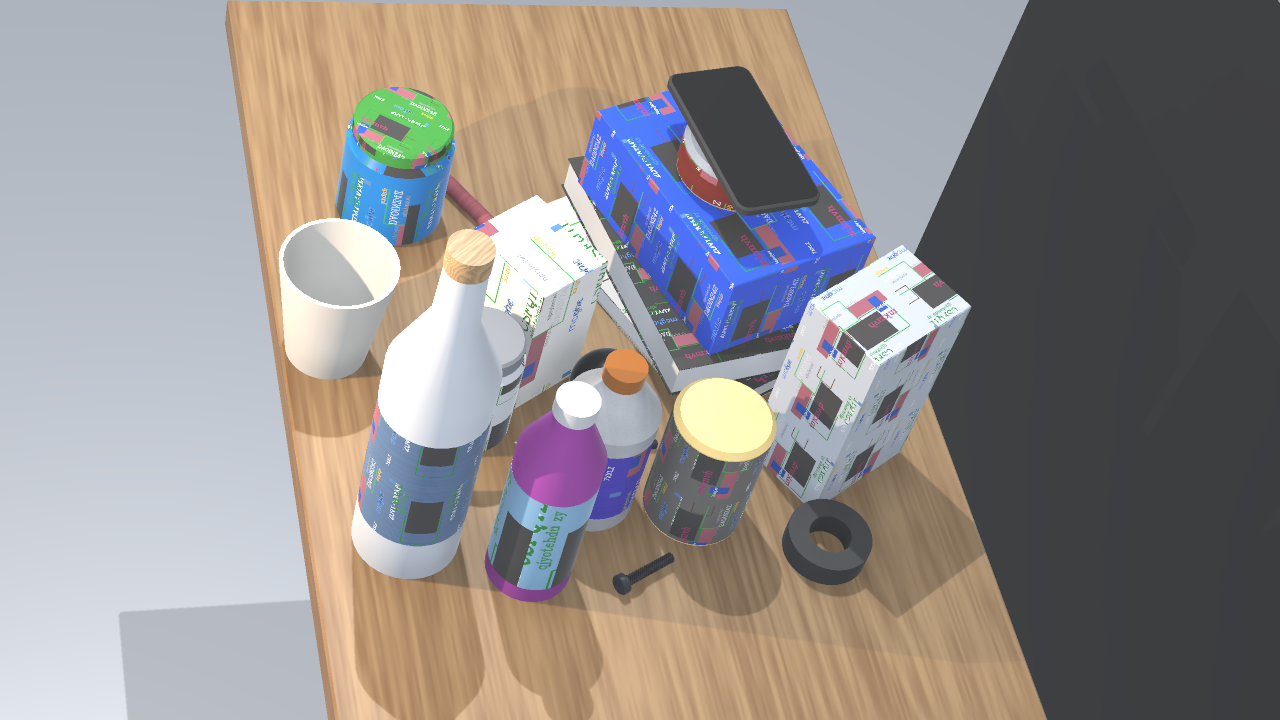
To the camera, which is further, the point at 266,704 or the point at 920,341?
the point at 266,704

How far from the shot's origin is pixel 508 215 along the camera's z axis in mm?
1622

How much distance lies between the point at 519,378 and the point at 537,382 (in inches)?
3.05

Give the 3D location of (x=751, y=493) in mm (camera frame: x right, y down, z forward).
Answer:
(80, 96, 1616)

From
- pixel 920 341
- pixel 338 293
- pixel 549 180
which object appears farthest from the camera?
pixel 549 180

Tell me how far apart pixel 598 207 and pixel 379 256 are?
0.203m

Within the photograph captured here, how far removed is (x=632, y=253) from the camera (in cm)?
173.4

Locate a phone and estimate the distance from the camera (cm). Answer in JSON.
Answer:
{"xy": [743, 141], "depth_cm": 166.2}

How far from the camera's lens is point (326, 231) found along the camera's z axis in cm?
163.2

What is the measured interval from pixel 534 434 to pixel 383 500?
11.6 cm

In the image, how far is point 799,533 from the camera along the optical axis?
1.633 meters

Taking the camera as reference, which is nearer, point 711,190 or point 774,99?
point 711,190

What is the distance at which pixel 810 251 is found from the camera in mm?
1665

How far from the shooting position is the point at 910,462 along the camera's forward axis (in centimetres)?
172.4

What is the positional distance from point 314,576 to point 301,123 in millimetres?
437

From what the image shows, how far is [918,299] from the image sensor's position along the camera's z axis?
1592mm

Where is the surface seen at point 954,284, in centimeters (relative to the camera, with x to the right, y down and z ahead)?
(32.0, -7.7, 229.0)

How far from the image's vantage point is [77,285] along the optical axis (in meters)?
2.729

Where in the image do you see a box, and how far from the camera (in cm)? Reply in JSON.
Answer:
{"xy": [860, 373], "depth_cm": 156.2}
